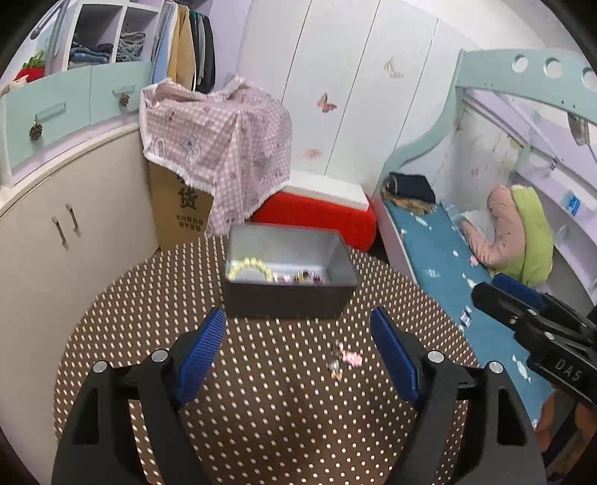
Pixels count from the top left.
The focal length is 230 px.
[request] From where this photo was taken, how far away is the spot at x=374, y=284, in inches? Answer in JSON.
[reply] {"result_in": 13.7}
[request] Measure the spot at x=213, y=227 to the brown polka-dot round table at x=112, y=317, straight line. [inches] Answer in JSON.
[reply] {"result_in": 24.3}
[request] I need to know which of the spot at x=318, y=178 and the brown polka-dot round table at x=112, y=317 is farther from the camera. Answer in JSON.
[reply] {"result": "spot at x=318, y=178"}
